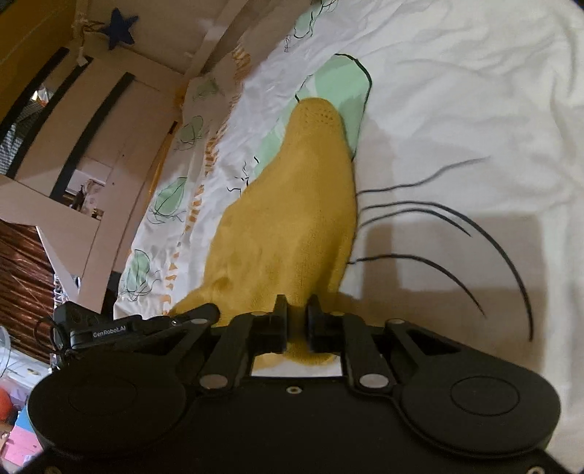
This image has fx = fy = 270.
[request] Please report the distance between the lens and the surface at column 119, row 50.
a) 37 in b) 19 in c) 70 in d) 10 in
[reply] a
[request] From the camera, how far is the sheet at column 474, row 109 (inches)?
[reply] 5 in.
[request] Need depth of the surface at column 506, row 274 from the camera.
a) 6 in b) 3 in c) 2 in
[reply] b
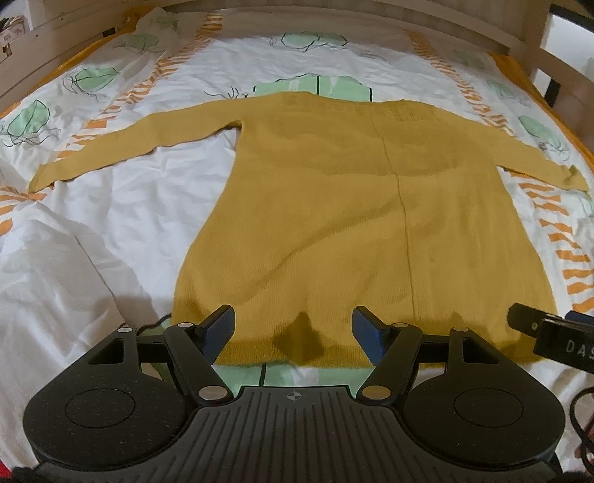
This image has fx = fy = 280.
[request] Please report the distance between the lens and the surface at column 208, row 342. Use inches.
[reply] 4 in.
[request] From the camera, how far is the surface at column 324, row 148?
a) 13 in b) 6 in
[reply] a
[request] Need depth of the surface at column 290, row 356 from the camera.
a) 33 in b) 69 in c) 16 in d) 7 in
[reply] d
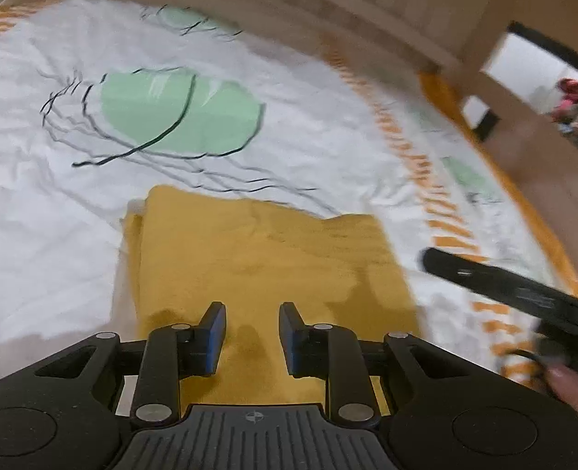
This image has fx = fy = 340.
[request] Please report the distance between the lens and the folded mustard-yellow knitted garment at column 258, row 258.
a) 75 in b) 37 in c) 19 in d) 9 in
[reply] d
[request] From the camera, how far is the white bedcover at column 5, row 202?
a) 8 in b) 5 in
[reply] a
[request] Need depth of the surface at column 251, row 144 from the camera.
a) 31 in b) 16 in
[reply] b
